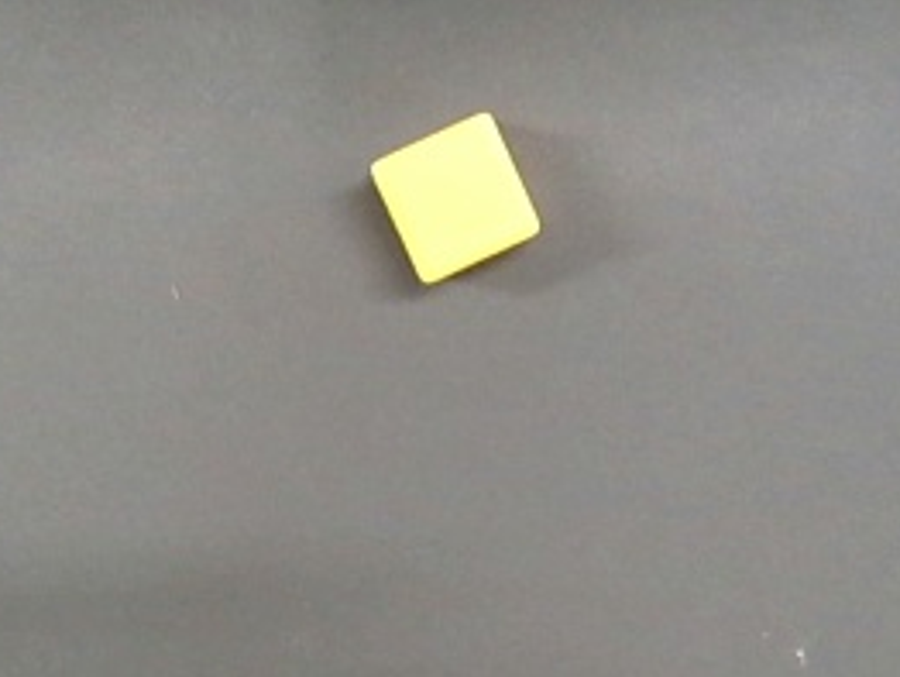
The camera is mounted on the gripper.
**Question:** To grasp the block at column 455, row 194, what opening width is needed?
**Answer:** approximately 4.9 centimeters

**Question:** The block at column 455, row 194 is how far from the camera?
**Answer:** approximately 50.1 centimeters

